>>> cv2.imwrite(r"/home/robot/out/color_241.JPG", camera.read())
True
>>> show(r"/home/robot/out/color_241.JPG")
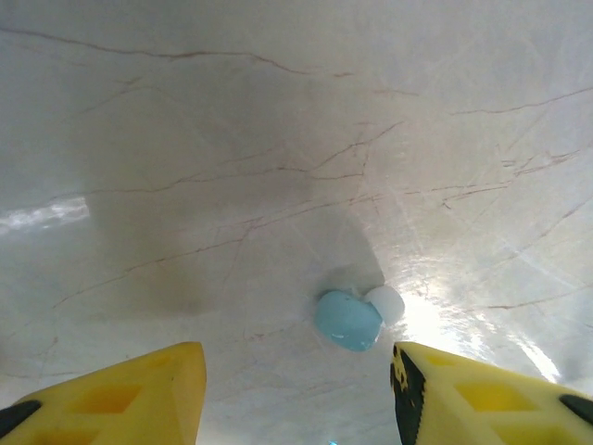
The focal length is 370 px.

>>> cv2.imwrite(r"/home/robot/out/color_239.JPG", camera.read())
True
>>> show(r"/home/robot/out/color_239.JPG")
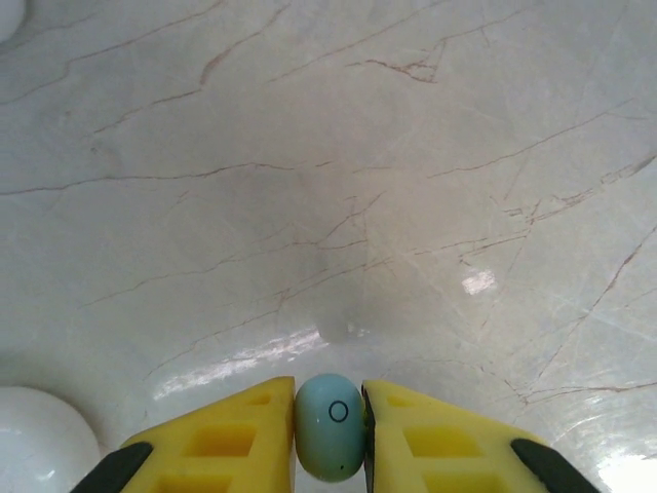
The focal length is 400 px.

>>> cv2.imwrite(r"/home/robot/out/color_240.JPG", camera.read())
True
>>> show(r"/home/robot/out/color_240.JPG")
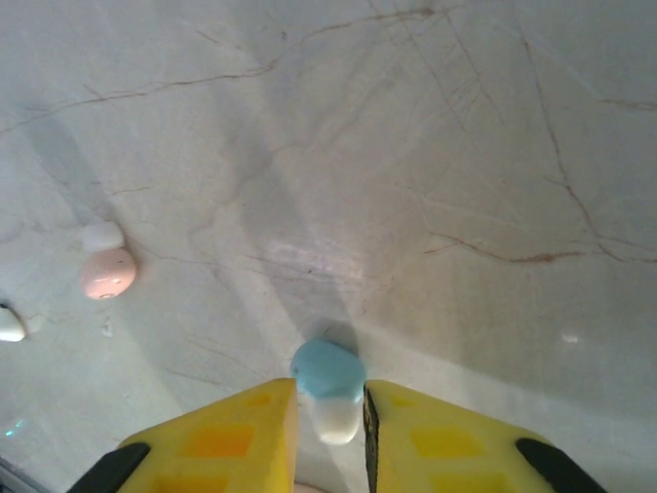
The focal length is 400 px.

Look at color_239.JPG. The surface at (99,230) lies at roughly 113 mm from the camera.
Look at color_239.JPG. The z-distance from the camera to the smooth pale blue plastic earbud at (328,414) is 79 mm.
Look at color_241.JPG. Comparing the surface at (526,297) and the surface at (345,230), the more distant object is the surface at (526,297).
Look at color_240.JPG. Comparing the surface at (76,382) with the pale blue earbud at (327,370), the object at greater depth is the surface at (76,382).
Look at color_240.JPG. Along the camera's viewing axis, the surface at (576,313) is 84 mm out.
